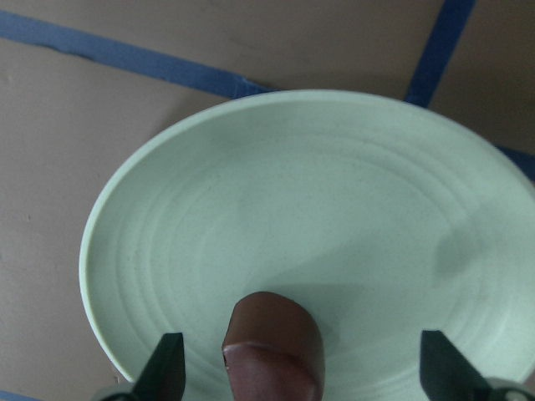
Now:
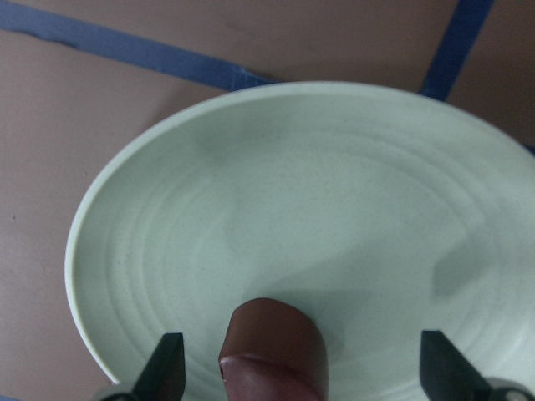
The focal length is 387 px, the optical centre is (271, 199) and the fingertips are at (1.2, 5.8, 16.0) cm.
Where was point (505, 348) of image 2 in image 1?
[489, 337]
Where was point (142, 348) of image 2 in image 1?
[148, 342]
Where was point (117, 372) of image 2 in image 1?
[125, 363]
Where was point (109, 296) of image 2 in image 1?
[118, 291]
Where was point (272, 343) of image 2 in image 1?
[271, 332]
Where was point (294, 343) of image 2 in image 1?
[292, 332]
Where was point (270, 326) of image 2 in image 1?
[270, 316]
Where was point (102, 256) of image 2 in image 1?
[113, 253]
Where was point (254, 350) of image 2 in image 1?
[255, 338]
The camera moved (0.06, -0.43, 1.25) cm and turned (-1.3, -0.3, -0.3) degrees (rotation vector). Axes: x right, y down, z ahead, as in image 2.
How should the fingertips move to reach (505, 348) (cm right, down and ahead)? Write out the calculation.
Same point in image 1: (489, 337)
Lens distortion: small
With the camera's turn undone = (489, 337) rotated by (1.3, 0.3, 0.3) degrees = (489, 329)
Parallax in y = 329 - 348 = -19 px
Pixels from centre = 329 - 199 = 130 px
Depth = (focal length · move down - pixels from centre · move ahead) / parallax = (387 · (-0.43) - 130 · 1.25) / (-19) = (-166.41 - 162.5) / (-19) = -328.91 / (-19) = 17.3 cm
Right of the camera = (x - centre x) · depth / focal length = (505 - 271) · 17.3 / 387 = 10.5 cm
Down from the camera = (y - centre y) · depth / focal length = (348 - 199) · 17.3 / 387 = 6.7 cm
From the fingertips = (right, down, depth) - fingertips = (10.5, 6.7, 17.3) - (1.2, 5.8, 16.0) = (9.3, 0.9, 1.3) cm
Between the fingers? no
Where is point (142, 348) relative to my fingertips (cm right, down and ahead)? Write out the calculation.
Same point in image 1: (148, 342)
Lens distortion: small
With the camera's turn undone = (148, 342) rotated by (1.3, 0.3, 0.3) degrees = (150, 331)
Parallax in y = 331 - 348 = -17 px
Pixels from centre = 331 - 199 = 132 px
Depth = (focal length · move down - pixels from centre · move ahead) / parallax = (387 · (-0.43) - 132 · 1.25) / (-17) = (-166.41 - 165) / (-17) = -331.41 / (-17) = 19.5 cm
Right of the camera = (x - centre x) · depth / focal length = (142 - 271) · 19.5 / 387 = -6.5 cm
Down from the camera = (y - centre y) · depth / focal length = (348 - 199) · 19.5 / 387 = 7.5 cm
From the fingertips = (right, down, depth) - fingertips = (-6.5, 7.5, 19.5) - (1.2, 5.8, 16.0) = (-7.7, 1.7, 3.5) cm
Between the fingers? no
